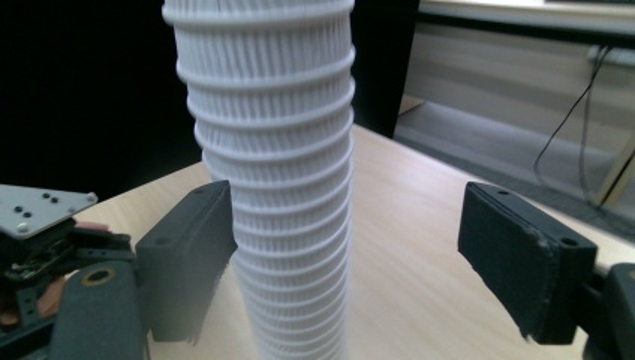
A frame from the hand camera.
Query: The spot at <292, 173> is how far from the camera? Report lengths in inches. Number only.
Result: 5.7
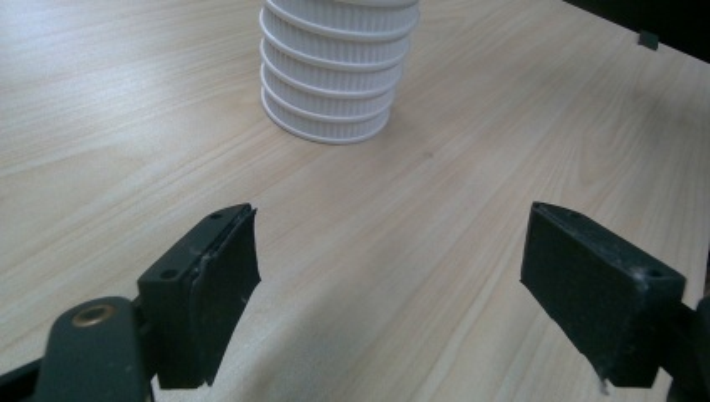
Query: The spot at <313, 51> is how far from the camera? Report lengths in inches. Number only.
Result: 6.4
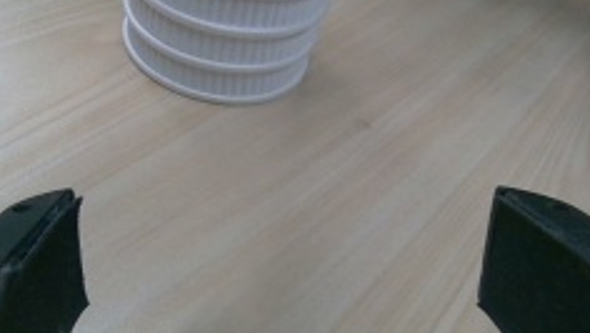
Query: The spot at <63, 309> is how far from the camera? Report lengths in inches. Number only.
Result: 3.2
